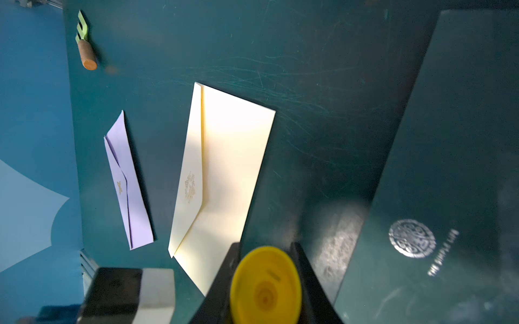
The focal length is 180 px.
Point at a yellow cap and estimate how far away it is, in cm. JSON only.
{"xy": [265, 286], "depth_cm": 6.8}
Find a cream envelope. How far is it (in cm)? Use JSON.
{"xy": [229, 125], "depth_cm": 18.1}
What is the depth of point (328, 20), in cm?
12.5
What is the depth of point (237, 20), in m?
0.17
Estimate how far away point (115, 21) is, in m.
0.32
